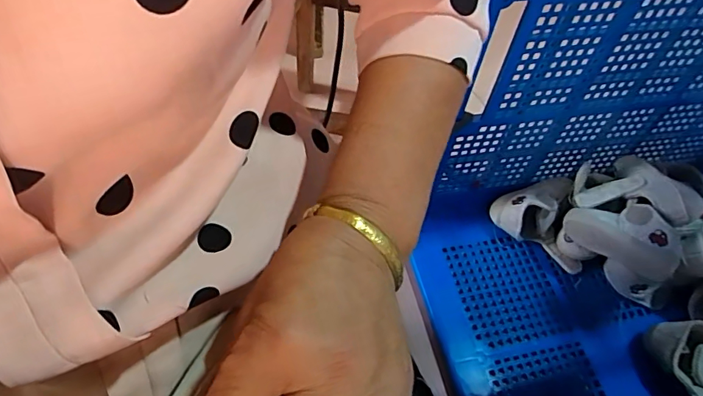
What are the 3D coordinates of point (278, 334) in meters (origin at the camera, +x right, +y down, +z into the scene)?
(-0.025, 0.047, 0.159)

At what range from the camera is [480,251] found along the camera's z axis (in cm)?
75.0

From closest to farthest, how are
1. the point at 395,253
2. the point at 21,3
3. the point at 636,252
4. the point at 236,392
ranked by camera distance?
the point at 21,3 < the point at 236,392 < the point at 395,253 < the point at 636,252

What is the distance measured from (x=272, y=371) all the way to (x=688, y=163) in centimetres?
87.5

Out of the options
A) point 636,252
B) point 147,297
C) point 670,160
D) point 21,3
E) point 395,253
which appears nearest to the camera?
point 21,3

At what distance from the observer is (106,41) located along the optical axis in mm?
138

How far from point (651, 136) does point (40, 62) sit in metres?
0.813

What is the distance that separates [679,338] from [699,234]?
0.146 meters

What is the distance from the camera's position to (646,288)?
0.681m

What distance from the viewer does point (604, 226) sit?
65.1cm

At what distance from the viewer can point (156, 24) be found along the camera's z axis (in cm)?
14.1

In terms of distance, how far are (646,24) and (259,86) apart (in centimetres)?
52.4

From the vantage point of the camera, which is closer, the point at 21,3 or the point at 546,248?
the point at 21,3

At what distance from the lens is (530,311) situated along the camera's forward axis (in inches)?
27.52

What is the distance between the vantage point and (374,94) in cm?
24.1

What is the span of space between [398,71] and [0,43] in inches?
6.63

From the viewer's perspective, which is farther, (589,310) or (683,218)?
(589,310)

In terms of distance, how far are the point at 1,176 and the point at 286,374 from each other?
0.108 meters

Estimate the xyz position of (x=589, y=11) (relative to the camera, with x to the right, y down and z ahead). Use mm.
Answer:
(256, -199, 507)

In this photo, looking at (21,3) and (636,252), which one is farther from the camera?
(636,252)

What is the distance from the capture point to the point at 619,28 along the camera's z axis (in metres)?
0.541

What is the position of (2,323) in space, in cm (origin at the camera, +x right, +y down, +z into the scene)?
(-12.8, 4.6, 17.1)

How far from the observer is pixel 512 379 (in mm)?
633
